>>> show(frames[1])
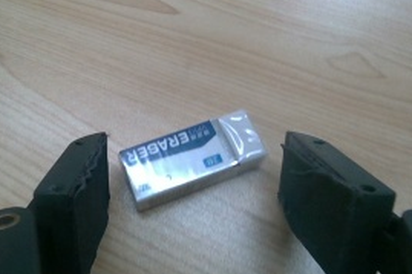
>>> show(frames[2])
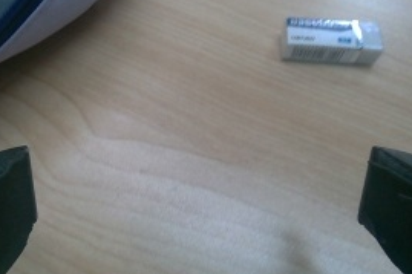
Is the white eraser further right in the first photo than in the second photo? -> no
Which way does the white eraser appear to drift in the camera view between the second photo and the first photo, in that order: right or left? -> left
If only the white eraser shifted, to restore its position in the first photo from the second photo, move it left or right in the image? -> left
